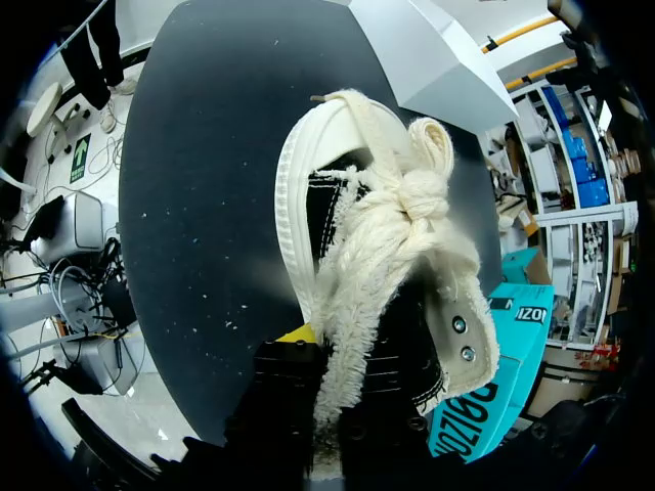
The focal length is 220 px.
<question>Let me know the depth of pixel (195,225).
(A) 0.086m
(B) 0.377m
(C) 0.180m
(D) 0.041m</question>
<answer>C</answer>
<question>Which has the larger distance to the camera, pixel (292,102) or pixel (170,151)?
(A) pixel (170,151)
(B) pixel (292,102)</question>
<answer>B</answer>
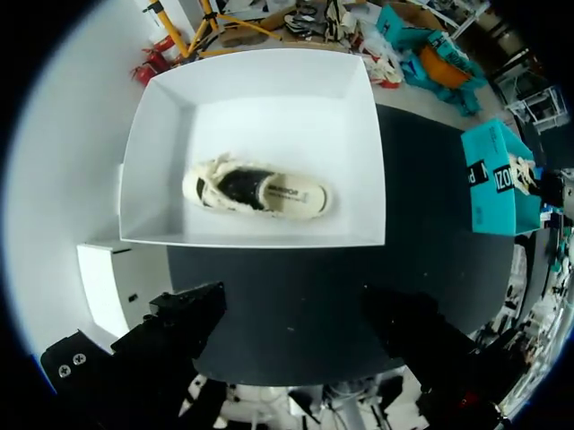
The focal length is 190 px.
<question>Let me know the depth of pixel (354,374).
(A) 0.633m
(B) 0.356m</question>
<answer>B</answer>
<question>Which has the larger distance to the camera, pixel (256,76) or pixel (391,262)?
(A) pixel (391,262)
(B) pixel (256,76)</question>
<answer>A</answer>
